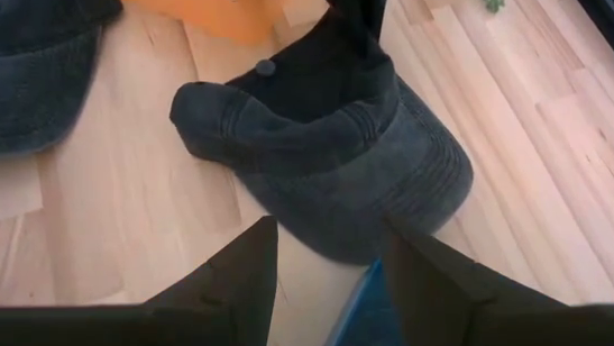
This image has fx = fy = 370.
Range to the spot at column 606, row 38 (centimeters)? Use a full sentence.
The distance between the camera and the spot at column 606, row 38 comes out to 36.3 cm.

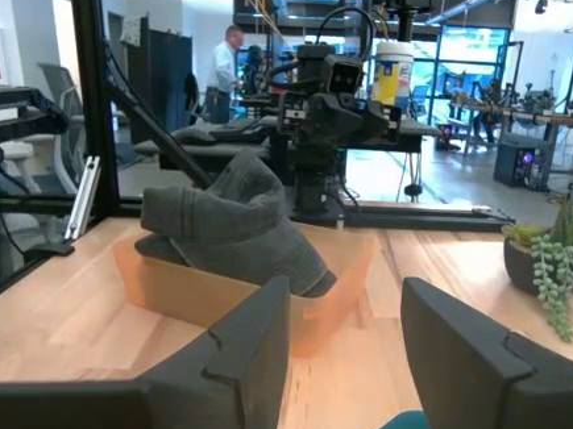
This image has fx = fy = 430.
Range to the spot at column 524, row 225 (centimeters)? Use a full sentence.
The distance between the camera and the spot at column 524, row 225 comes out to 56.0 cm.

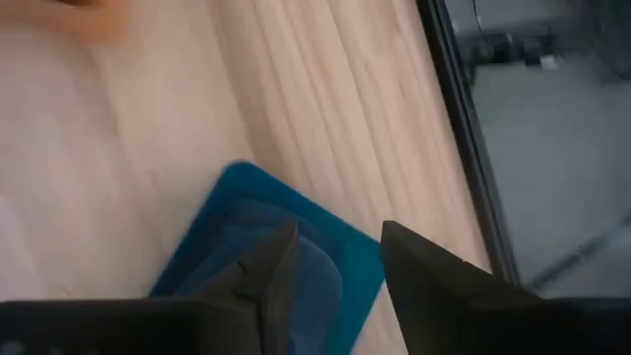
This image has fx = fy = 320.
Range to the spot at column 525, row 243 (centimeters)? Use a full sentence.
The distance between the camera and the spot at column 525, row 243 comes out to 179.9 cm.

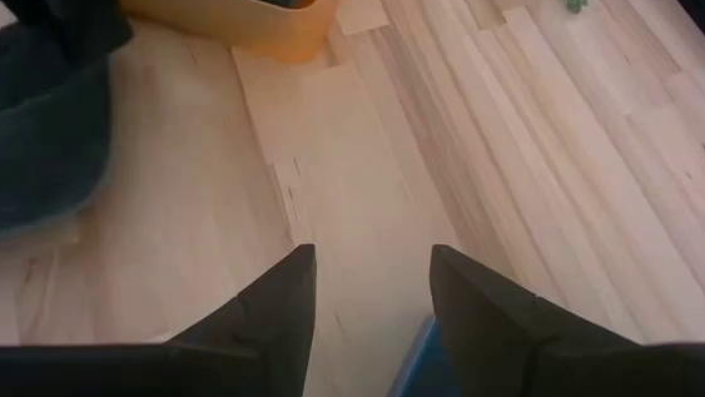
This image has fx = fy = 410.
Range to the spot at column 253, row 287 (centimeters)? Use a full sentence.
The distance between the camera and the spot at column 253, row 287 comes out to 7.7 cm.

